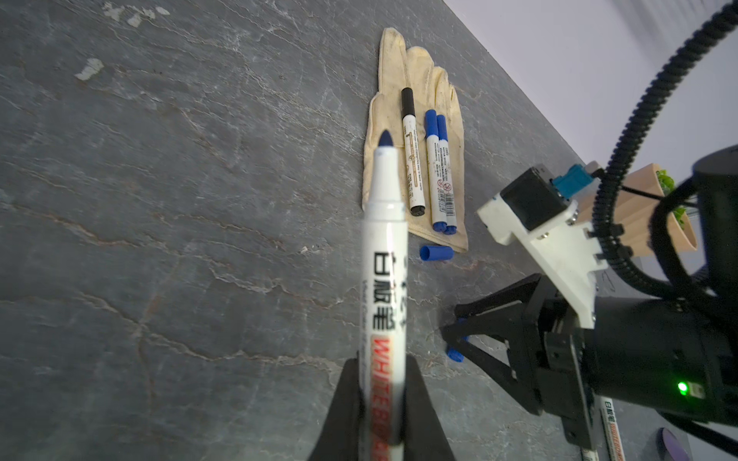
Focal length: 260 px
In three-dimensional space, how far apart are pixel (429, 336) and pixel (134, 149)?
24.4 centimetres
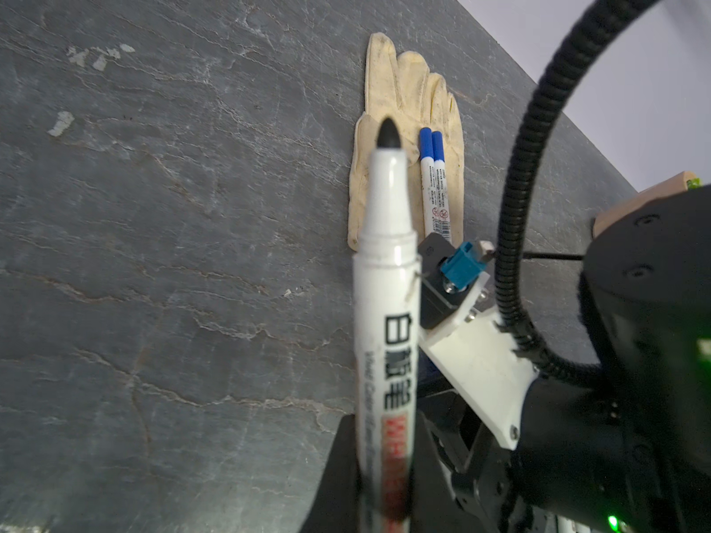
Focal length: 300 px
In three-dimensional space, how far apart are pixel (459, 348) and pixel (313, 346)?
11.5 centimetres
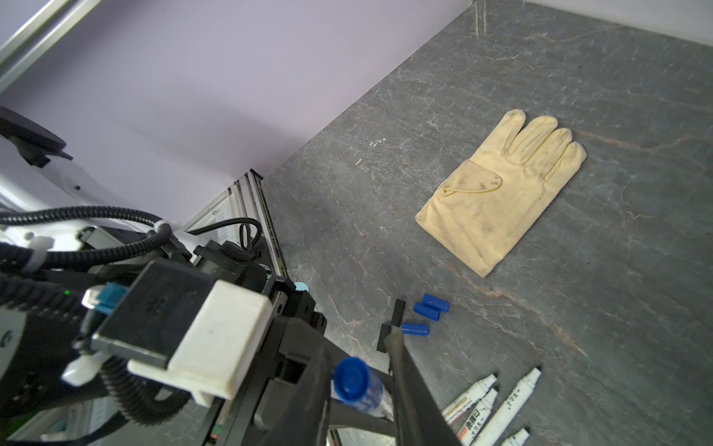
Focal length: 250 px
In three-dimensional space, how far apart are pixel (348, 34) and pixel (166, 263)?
60.8 centimetres
